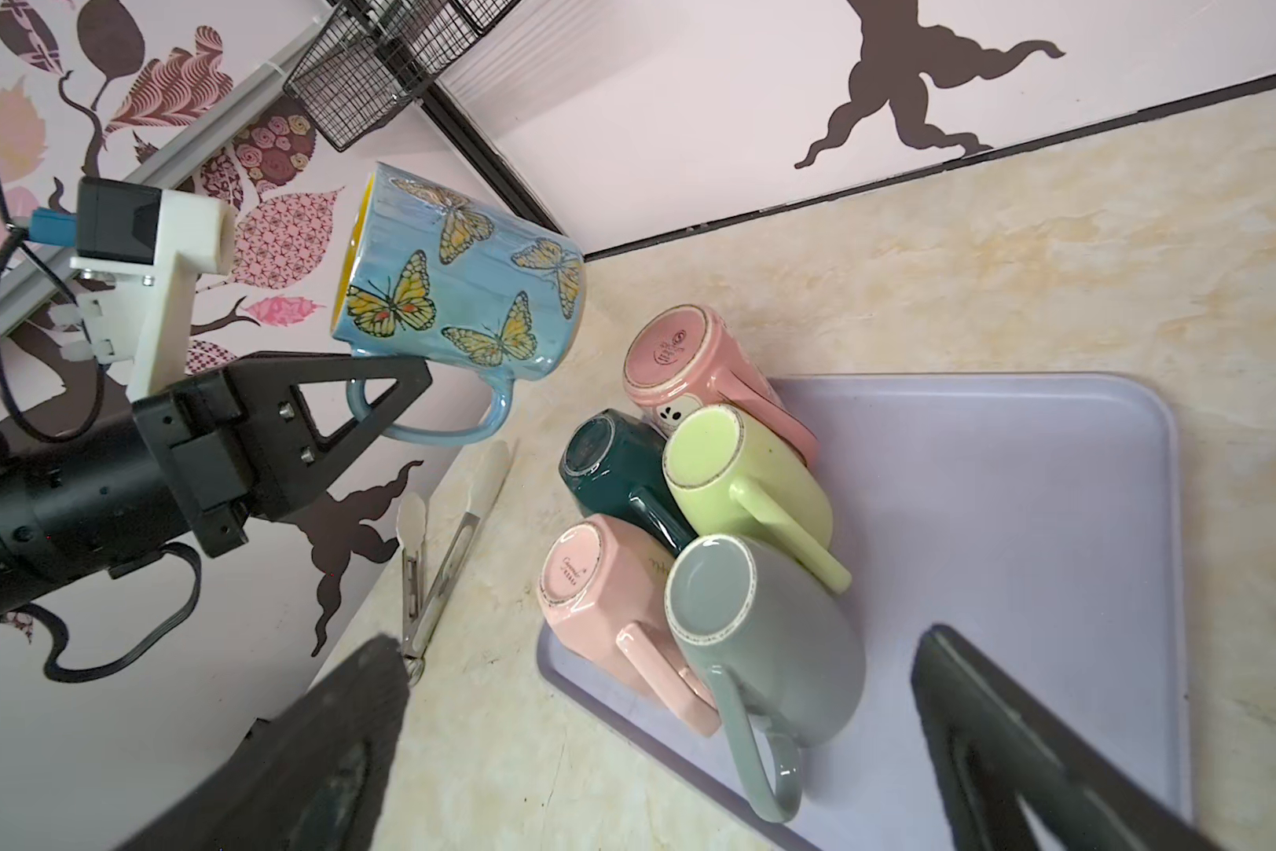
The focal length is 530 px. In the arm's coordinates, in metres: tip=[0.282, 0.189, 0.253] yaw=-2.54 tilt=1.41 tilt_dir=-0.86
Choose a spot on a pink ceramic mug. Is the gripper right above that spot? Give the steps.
Pink ceramic mug: pixel (609, 564)
Spot straight below the gripper: below the picture
Error right in the picture ≈ -0.123 m
Error up in the picture ≈ 0.130 m
Picture right, in the arm's axes = (cos(yaw), sin(yaw)) = (cos(-2.54), sin(-2.54)) = (-0.824, -0.566)
Picture up, in the arm's axes = (-sin(yaw), cos(yaw)) = (0.566, -0.824)
Move = error right × picture right + error up × picture up = -0.123 × (-0.824, -0.566) + 0.130 × (0.566, -0.824) = (0.175, -0.038) m
New position = tip + move = (0.282, 0.189) + (0.175, -0.038) = (0.457, 0.151) m
Length of the move = √(0.175² + (-0.038)²) = 0.179 m
Lined up (within 0.02 m)? 0.179 ≥ 0.02, so no
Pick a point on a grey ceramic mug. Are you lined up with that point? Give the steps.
Grey ceramic mug: pixel (771, 646)
Spot straight below the gripper: below the picture
Error right in the picture ≈ -0.044 m
Error up in the picture ≈ 0.077 m
Picture right, in the arm's axes = (cos(yaw), sin(yaw)) = (cos(-2.54), sin(-2.54)) = (-0.824, -0.566)
Picture up, in the arm's axes = (-sin(yaw), cos(yaw)) = (0.566, -0.824)
Move = error right × picture right + error up × picture up = -0.044 × (-0.824, -0.566) + 0.077 × (0.566, -0.824) = (0.080, -0.039) m
New position = tip + move = (0.282, 0.189) + (0.080, -0.039) = (0.362, 0.150) m
Length of the move = √(0.080² + (-0.039)²) = 0.089 m
Lined up (within 0.02 m)? 0.089 ≥ 0.02, so no
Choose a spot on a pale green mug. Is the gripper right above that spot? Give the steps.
Pale green mug: pixel (745, 489)
Spot straight below the gripper: below the picture
Error right in the picture ≈ -0.040 m
Error up in the picture ≈ 0.154 m
Picture right, in the arm's axes = (cos(yaw), sin(yaw)) = (cos(-2.54), sin(-2.54)) = (-0.824, -0.566)
Picture up, in the arm's axes = (-sin(yaw), cos(yaw)) = (0.566, -0.824)
Move = error right × picture right + error up × picture up = -0.040 × (-0.824, -0.566) + 0.154 × (0.566, -0.824) = (0.120, -0.104) m
New position = tip + move = (0.282, 0.189) + (0.120, -0.104) = (0.402, 0.085) m
Length of the move = √(0.120² + (-0.104)²) = 0.159 m
Lined up (within 0.02 m)? 0.159 ≥ 0.02, so no
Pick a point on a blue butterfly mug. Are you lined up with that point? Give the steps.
Blue butterfly mug: pixel (462, 286)
Spot straight below the gripper: below the picture
Error right in the picture ≈ -0.101 m
Error up in the picture ≈ 0.182 m
Picture right, in the arm's axes = (cos(yaw), sin(yaw)) = (cos(-2.54), sin(-2.54)) = (-0.824, -0.566)
Picture up, in the arm's axes = (-sin(yaw), cos(yaw)) = (0.566, -0.824)
Move = error right × picture right + error up × picture up = -0.101 × (-0.824, -0.566) + 0.182 × (0.566, -0.824) = (0.186, -0.093) m
New position = tip + move = (0.282, 0.189) + (0.186, -0.093) = (0.468, 0.096) m
Length of the move = √(0.186² + (-0.093)²) = 0.208 m
Lined up (within 0.02 m)? 0.208 ≥ 0.02, so no
